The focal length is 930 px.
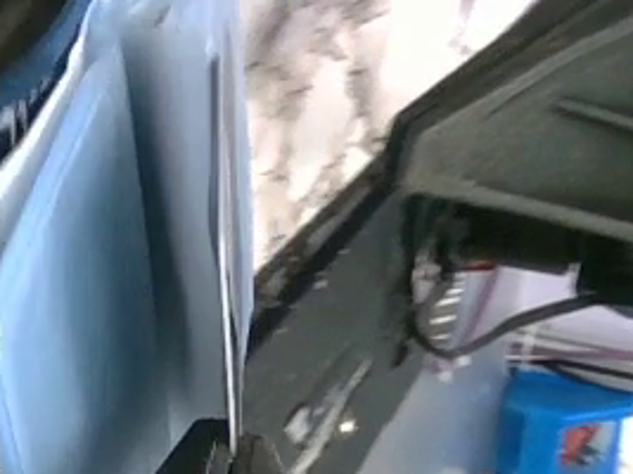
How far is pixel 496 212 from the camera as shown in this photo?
0.492 metres

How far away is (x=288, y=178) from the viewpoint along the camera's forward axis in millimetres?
292

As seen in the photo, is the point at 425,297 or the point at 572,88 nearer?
the point at 572,88

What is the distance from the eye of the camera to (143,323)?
15.8cm

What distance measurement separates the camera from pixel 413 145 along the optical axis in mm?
188

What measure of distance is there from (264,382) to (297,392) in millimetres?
33

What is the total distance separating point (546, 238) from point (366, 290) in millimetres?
135

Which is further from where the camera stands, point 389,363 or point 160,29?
point 389,363

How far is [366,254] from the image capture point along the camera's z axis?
386 millimetres

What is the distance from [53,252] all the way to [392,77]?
0.272 metres

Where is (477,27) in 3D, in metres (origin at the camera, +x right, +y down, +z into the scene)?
(0.083, -0.107, 0.499)

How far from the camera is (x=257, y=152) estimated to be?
0.876 ft

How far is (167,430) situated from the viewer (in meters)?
0.171

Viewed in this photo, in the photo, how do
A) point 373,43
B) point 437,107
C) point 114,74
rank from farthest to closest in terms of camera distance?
point 373,43
point 437,107
point 114,74

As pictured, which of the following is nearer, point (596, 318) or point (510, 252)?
point (510, 252)

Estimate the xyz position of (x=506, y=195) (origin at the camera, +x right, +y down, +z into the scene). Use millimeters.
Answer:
(40, -8, 201)

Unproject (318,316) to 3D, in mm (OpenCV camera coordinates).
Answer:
(1, 30, 346)

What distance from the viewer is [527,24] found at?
0.205 metres

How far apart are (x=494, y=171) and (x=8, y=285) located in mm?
119

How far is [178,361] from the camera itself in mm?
167

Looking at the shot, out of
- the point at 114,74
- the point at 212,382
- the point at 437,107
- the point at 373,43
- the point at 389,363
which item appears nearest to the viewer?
the point at 114,74
